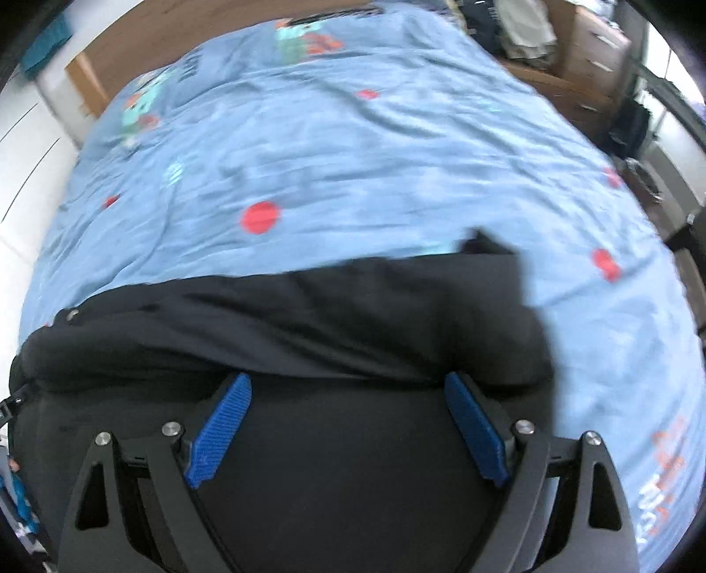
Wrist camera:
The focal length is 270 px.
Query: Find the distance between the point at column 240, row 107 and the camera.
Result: approximately 0.394 m
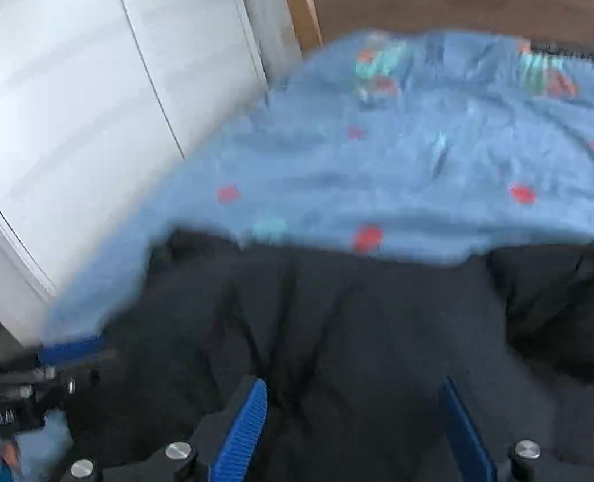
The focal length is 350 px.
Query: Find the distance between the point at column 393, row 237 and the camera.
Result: approximately 0.450 m
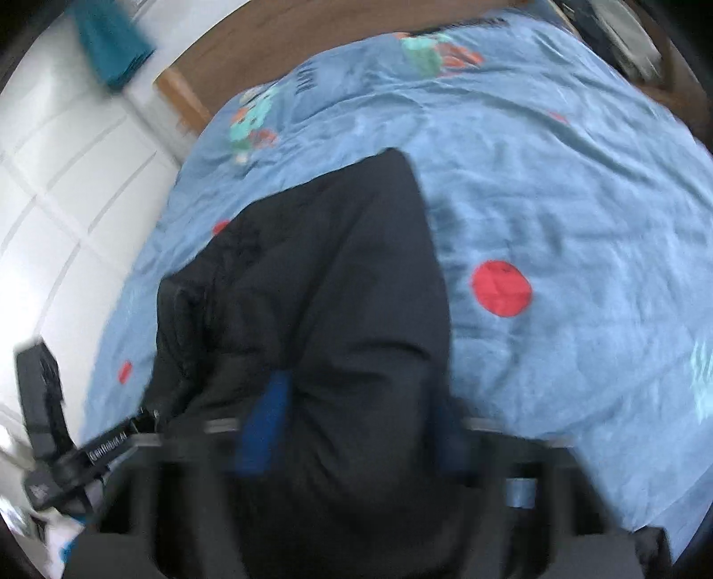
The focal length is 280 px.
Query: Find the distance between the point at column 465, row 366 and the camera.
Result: approximately 0.145 m
